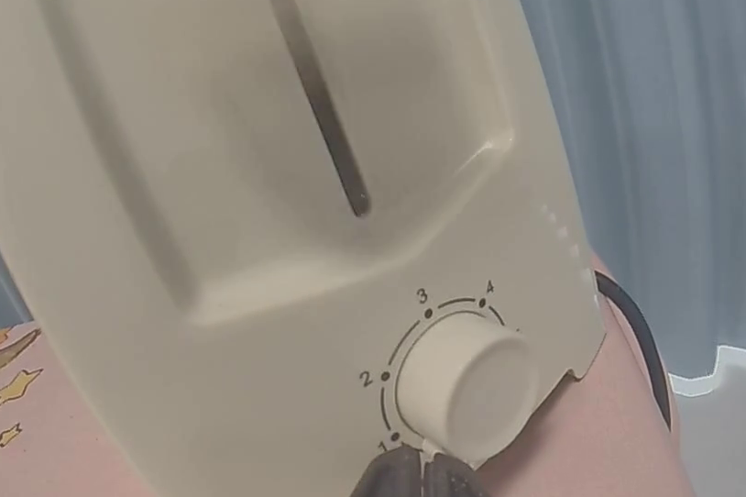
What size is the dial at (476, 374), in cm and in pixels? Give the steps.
Actual span ≈ 2.7 cm
Edges: (427, 441), (510, 330)
Span in the image = √((510 − 427)² + (441 − 330)²) = 139 px
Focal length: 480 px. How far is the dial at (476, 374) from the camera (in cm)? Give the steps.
Distance = focal length × actual span / span in the image = 480 × 2.7 / 139 = 9.3 cm
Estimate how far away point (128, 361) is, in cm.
6.6
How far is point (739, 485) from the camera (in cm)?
72.1
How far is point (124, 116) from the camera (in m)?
0.06
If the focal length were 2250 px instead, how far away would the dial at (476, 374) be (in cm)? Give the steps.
Distance = focal length × actual span / span in the image = 2250 × 2.7 / 139 = 43.7 cm
